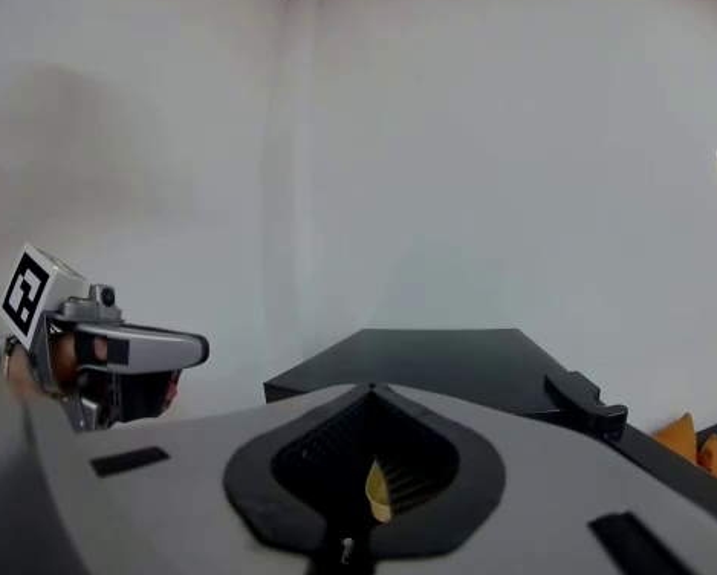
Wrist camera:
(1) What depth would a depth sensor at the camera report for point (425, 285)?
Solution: Approximately 0.544 meters.
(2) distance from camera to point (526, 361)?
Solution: Its depth is about 0.275 meters.
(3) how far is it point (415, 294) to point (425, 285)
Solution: The distance is about 0.035 meters.
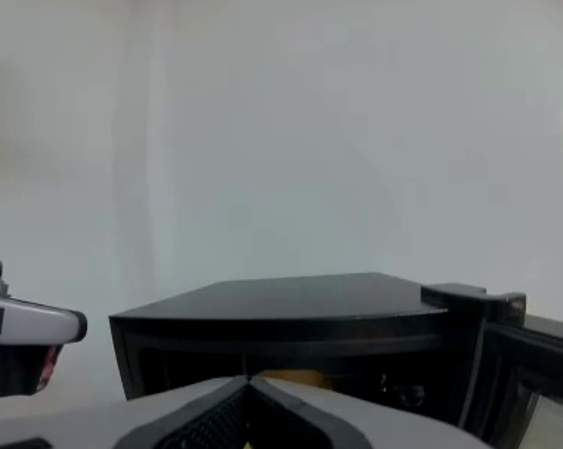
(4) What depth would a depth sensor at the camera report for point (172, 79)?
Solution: Approximately 0.643 meters.
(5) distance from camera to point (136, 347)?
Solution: Its depth is about 0.179 meters.
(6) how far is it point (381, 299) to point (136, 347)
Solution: The distance is about 0.264 meters.
